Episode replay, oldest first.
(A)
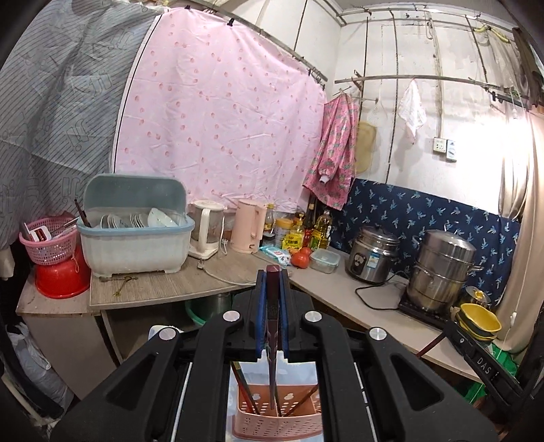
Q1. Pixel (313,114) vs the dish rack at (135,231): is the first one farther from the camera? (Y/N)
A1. Y

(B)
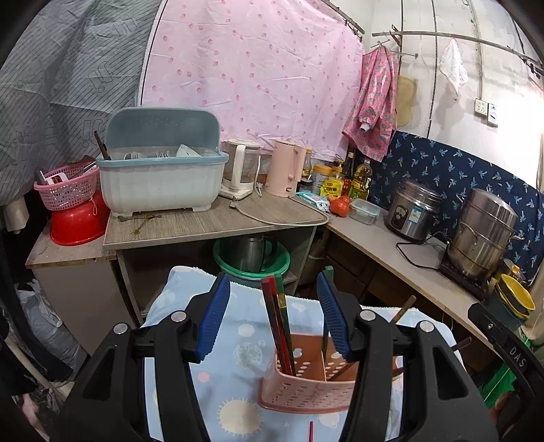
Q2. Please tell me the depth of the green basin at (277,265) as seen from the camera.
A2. roughly 90.6 centimetres

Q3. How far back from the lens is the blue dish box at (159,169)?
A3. roughly 48.8 centimetres

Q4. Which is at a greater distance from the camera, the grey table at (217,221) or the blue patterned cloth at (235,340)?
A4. the grey table

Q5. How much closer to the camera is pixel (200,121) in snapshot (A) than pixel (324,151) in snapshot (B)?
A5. 41.8 centimetres

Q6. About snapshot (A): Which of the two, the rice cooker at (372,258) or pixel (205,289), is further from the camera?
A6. the rice cooker at (372,258)

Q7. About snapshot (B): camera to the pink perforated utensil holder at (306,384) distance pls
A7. roughly 16.9 centimetres

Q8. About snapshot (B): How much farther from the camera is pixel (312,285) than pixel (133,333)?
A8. roughly 107.1 centimetres

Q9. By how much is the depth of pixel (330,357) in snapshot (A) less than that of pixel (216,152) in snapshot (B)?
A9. 62.6 centimetres

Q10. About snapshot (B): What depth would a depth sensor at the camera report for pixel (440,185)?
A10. roughly 86.7 centimetres

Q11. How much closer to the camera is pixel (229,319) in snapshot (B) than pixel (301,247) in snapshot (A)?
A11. 79.6 centimetres

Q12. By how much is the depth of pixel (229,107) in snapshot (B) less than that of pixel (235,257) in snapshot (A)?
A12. 18.8 centimetres

